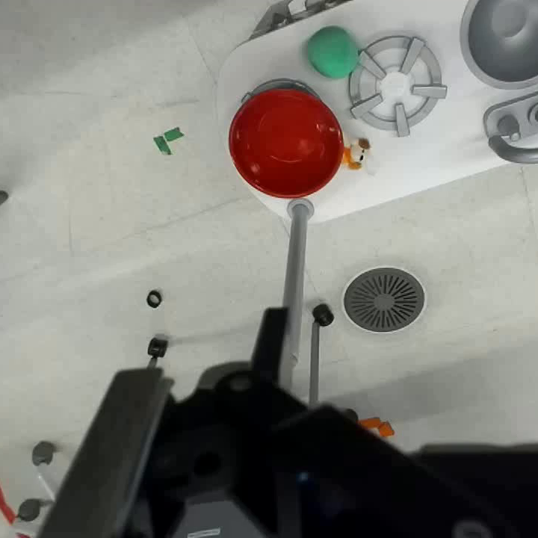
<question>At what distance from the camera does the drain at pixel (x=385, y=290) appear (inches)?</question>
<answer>about 60.1 in</answer>
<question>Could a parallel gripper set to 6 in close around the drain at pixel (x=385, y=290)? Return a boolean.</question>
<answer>false</answer>
